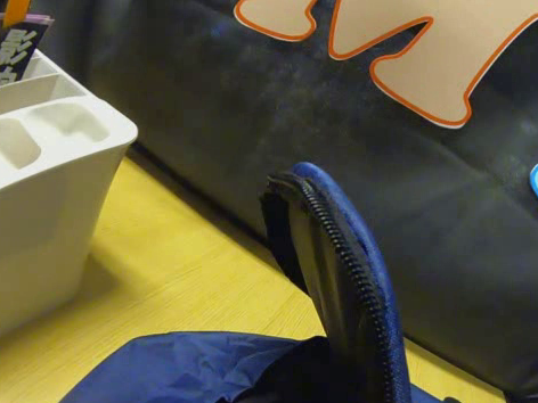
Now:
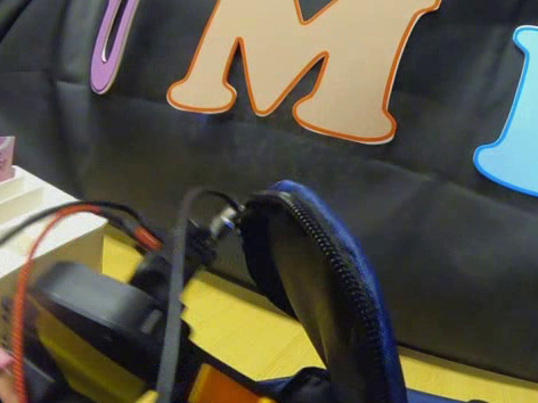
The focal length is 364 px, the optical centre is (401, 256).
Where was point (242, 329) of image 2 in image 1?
[236, 276]
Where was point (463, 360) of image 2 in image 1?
[444, 355]
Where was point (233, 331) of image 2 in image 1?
[226, 277]
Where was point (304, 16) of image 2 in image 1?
out of view
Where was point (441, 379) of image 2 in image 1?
[422, 371]
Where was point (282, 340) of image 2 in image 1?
[277, 298]
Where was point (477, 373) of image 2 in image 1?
[452, 370]
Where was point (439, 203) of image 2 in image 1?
[481, 203]
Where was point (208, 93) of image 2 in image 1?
[283, 18]
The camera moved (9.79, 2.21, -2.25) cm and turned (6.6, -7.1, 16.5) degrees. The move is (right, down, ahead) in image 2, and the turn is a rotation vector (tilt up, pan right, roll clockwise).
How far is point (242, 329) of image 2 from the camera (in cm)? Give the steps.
Same point in image 1: (236, 276)
Lens distortion: too large to triangulate
Depth ≈ 49.5 cm
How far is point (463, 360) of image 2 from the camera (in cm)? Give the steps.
Same point in image 1: (444, 355)
Lens distortion: too large to triangulate
Depth ≈ 58.9 cm
